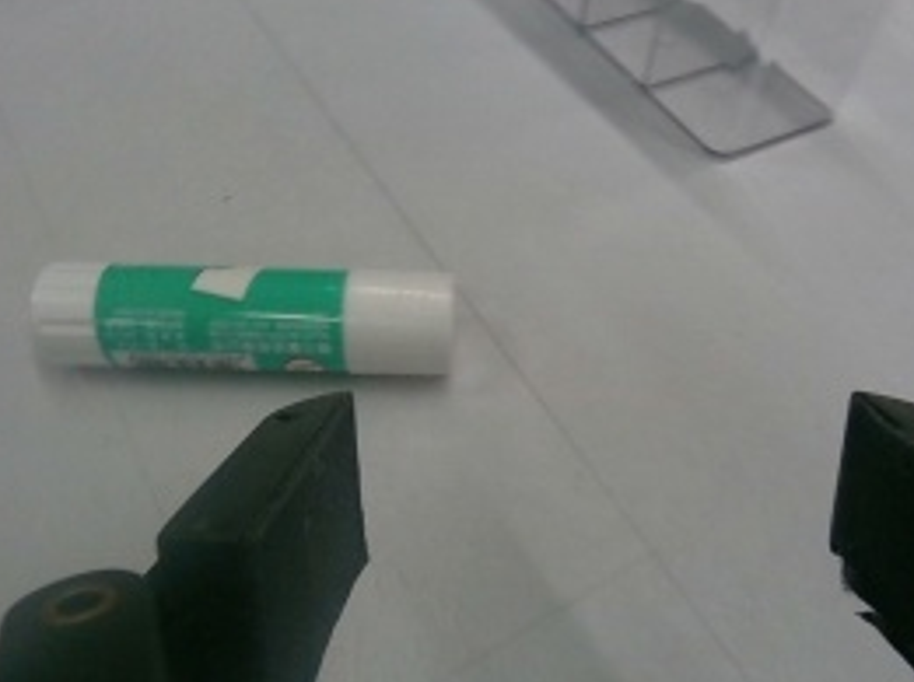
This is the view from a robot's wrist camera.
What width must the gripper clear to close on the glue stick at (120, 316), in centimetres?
2.4 centimetres.
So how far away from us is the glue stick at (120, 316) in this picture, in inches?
6.8 inches.
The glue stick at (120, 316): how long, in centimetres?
9.5 centimetres.
